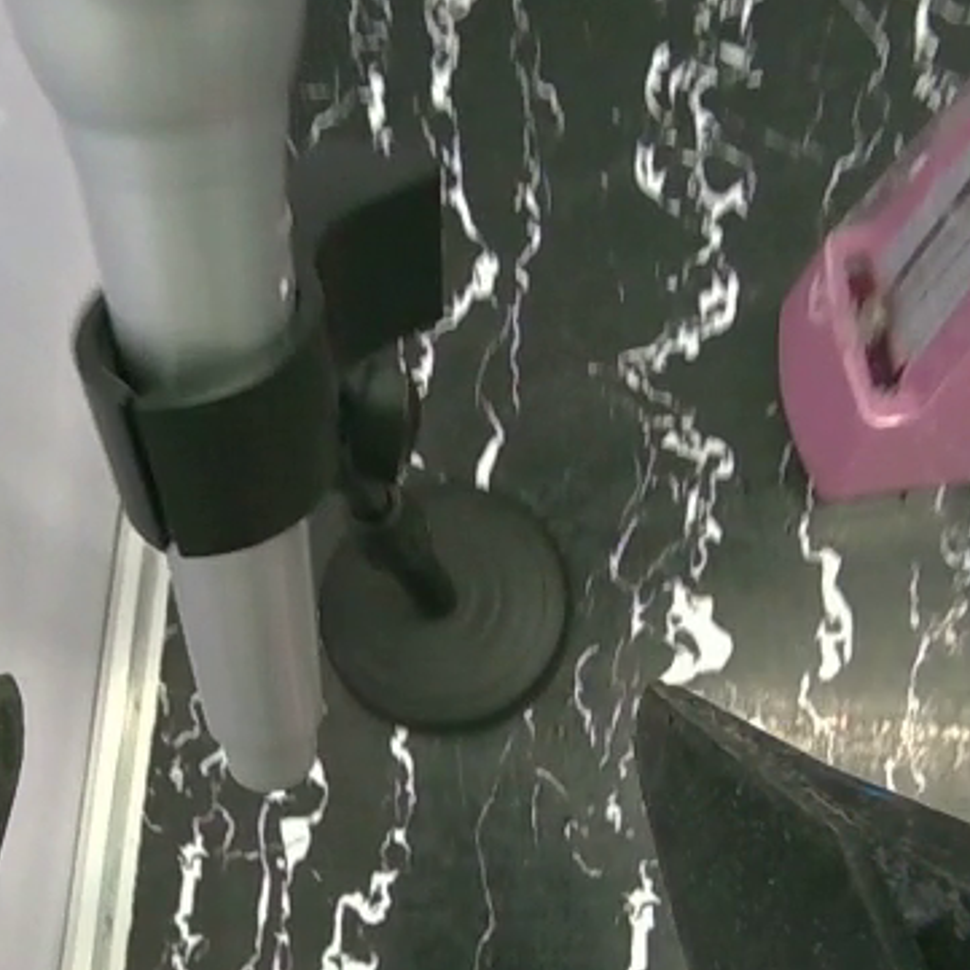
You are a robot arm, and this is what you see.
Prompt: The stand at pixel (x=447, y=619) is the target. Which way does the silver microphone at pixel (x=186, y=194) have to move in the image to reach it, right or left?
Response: right

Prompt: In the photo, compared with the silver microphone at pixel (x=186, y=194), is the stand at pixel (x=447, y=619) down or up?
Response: down

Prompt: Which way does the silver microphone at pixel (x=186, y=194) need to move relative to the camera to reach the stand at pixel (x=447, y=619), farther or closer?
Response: farther

